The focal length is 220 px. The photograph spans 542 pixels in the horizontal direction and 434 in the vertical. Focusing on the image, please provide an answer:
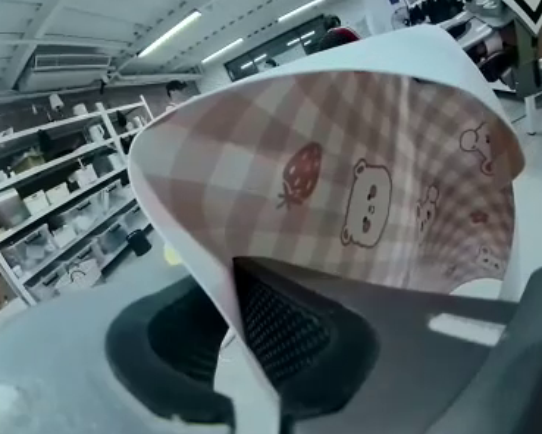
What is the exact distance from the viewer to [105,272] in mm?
2273

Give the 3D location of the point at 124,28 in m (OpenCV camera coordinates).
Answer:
(-2.026, -2.545, 1.888)

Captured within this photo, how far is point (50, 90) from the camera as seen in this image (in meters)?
1.795

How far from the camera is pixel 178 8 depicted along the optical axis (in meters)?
2.071

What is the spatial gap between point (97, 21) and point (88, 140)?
171.7 cm

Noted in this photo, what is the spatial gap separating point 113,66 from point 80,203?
2617 millimetres

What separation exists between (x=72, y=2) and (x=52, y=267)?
9.081 feet

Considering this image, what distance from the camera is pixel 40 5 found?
2.228 feet

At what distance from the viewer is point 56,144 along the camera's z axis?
2030 millimetres

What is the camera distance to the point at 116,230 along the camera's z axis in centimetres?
232.3

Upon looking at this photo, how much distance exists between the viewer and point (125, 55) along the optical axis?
2507 mm

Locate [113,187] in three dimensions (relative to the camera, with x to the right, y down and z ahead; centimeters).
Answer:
(-194.8, -26.6, 234.1)

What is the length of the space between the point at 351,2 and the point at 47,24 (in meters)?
6.847

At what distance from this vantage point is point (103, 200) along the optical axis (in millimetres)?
2229

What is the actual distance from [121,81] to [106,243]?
2.975 meters

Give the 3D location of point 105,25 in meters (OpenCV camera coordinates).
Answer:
(-2.087, -2.326, 1.586)

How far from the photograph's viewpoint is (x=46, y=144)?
149.4 cm

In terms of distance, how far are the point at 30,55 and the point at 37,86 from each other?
0.673m
